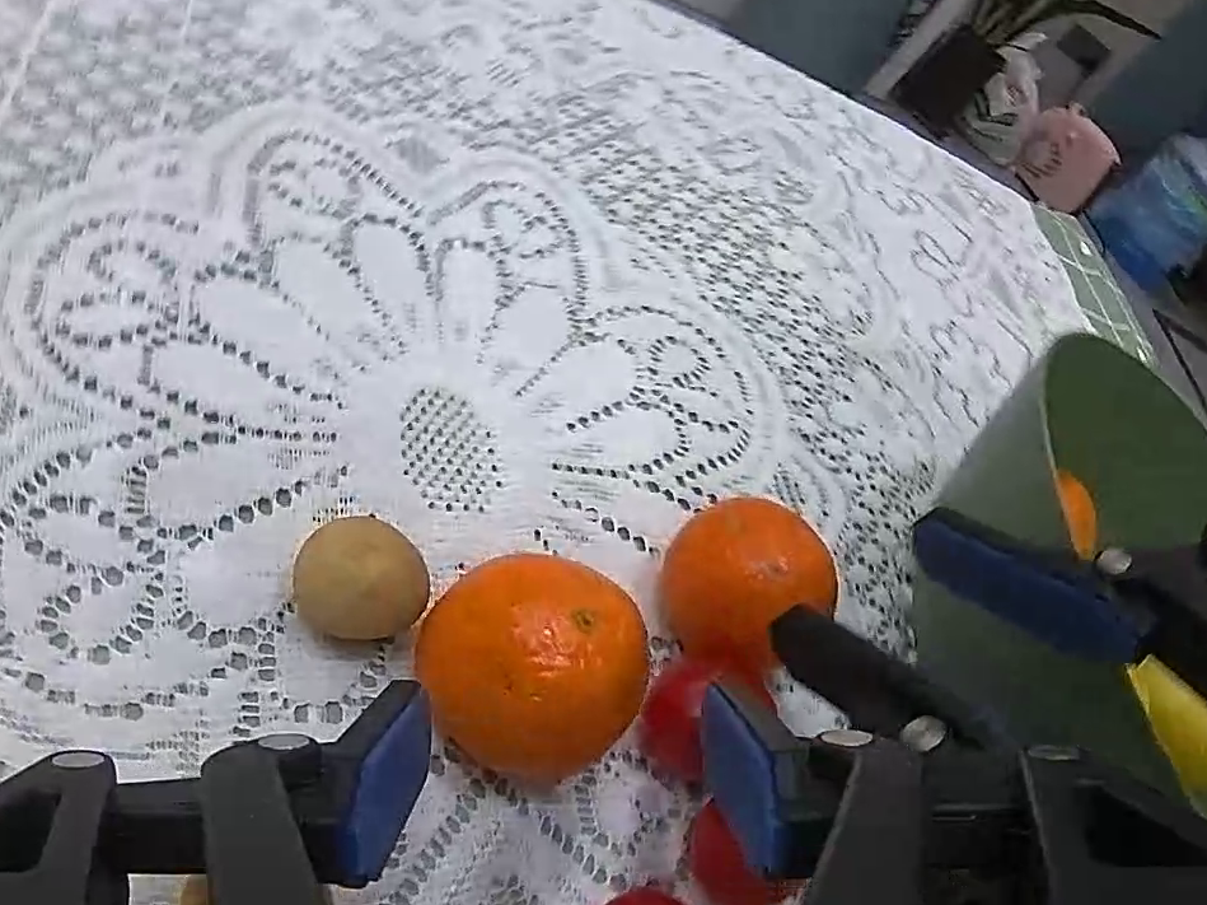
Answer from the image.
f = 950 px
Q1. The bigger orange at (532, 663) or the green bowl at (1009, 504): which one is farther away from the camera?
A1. green bowl

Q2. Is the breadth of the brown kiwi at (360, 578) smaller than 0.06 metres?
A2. yep

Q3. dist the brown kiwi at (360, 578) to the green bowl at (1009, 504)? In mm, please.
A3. 161

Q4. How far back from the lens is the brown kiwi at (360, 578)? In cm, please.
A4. 17.9

